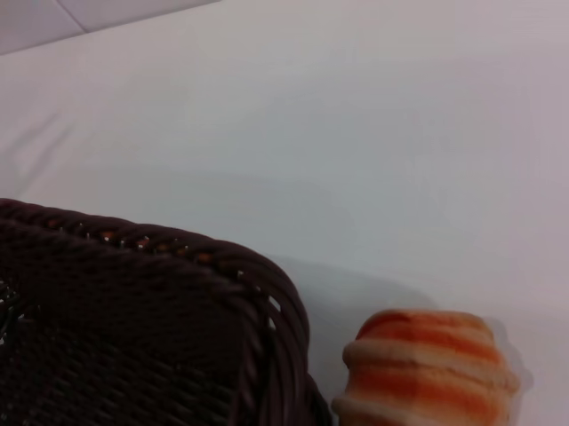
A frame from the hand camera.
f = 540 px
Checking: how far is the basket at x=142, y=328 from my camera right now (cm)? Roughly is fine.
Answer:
About 28 cm
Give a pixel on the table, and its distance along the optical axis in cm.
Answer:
x=356, y=134, 32 cm
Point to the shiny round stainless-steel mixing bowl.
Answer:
Shiny round stainless-steel mixing bowl not found
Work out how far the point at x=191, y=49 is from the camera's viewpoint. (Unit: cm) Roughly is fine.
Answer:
About 47 cm
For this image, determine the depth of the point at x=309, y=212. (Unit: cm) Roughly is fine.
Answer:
About 30 cm
